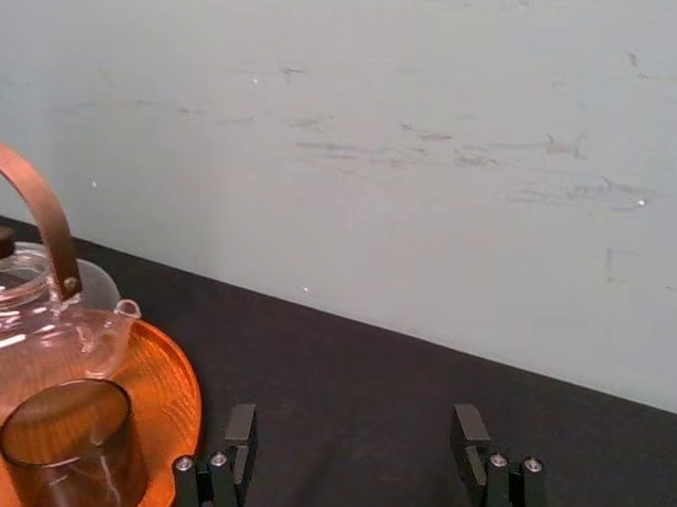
Find out if the spot at x=204, y=188 is farther than 40 centimeters from the camera
True or false?
true

Which has more distance from the camera: the spot at x=604, y=266 or the spot at x=312, y=346?
spot at x=312, y=346

Quick one: the spot at x=107, y=369 or the spot at x=267, y=166, which is farther out from the camera?
spot at x=267, y=166

The spot at x=68, y=42 — depth (cm)?
51.3

Please tell me the depth of the spot at x=318, y=297 as seen from the camera. I need it in cm.
48.5

What's the 3D distance the spot at x=318, y=297 to the spot at x=68, y=42 (cm)?
37.5

need distance the spot at x=604, y=266 to the spot at x=107, y=369
I need it in cm.
37.3

